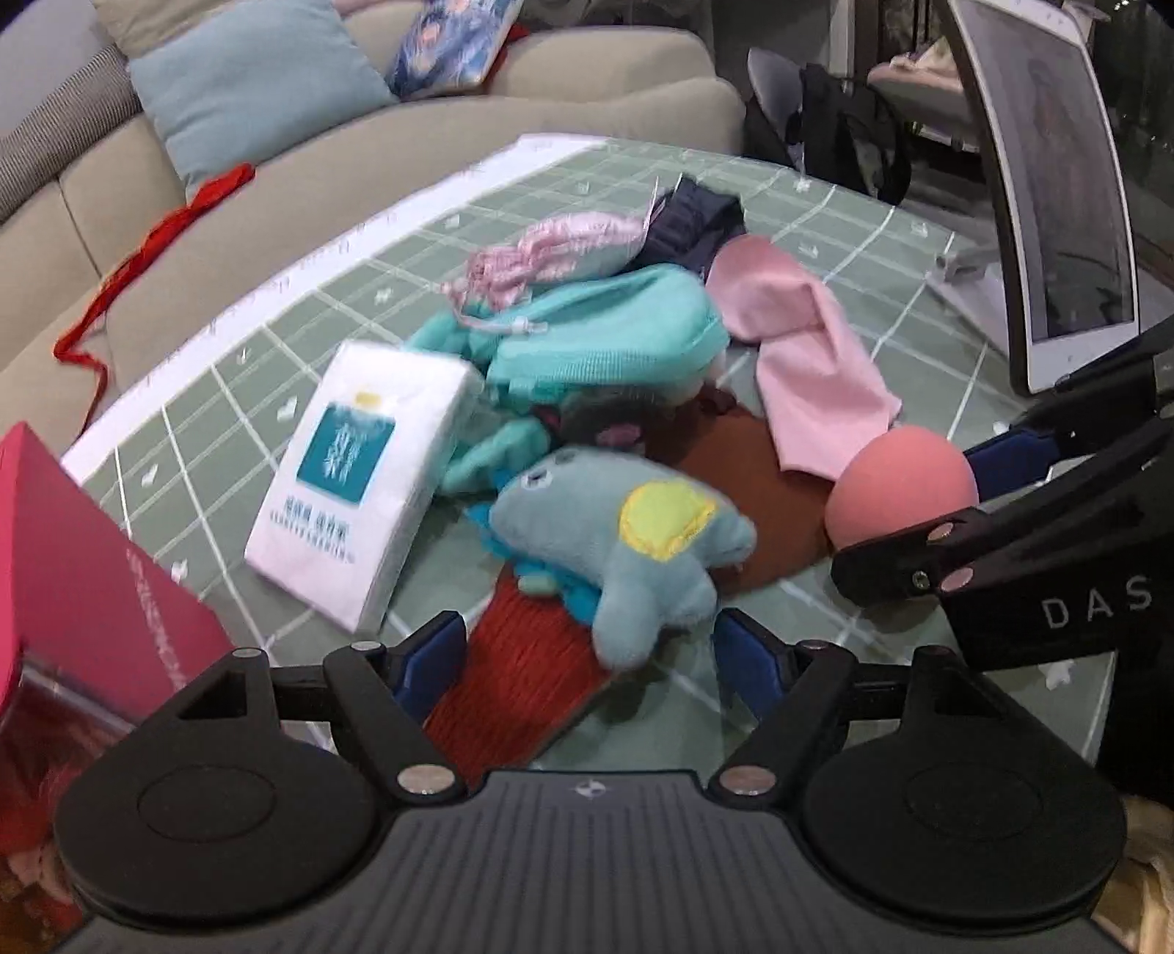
Estimate depth: the blue plush toy. Report lengths in cm. Answer in a sentence.
Along the camera's viewing axis, the blue plush toy is 13.9 cm out.
To grasp the blue plush toy, what opening width is needed in cm? Tell me briefly.
The width of the blue plush toy is 4.7 cm.
How far back from the lens is the pink ball in cm? Answer in a sentence.
The camera sees the pink ball at a depth of 13.3 cm.
If I'm looking through this camera, how far away is the green checked tablecloth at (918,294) in cm? Answer in a sentence.
The range from the camera to the green checked tablecloth is 25.7 cm.
